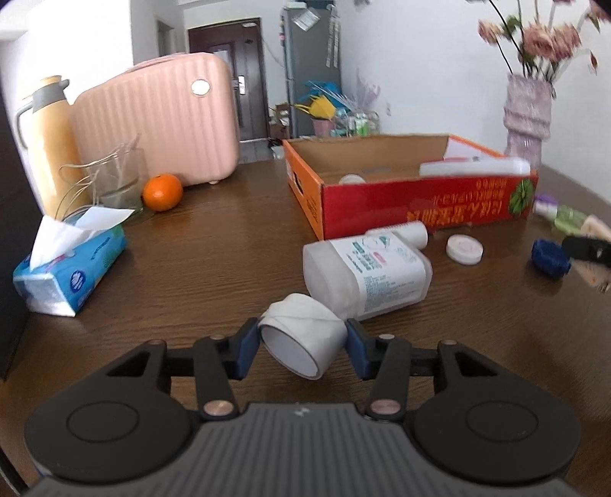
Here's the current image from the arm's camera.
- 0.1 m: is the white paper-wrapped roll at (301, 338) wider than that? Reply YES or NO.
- NO
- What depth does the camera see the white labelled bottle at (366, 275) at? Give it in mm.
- 185 mm
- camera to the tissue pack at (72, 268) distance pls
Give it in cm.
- 21.8 cm
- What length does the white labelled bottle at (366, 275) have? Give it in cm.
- 9.5 cm
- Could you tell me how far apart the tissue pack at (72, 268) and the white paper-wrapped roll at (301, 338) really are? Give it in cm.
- 25.1 cm
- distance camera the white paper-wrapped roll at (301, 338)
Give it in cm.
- 12.7 cm
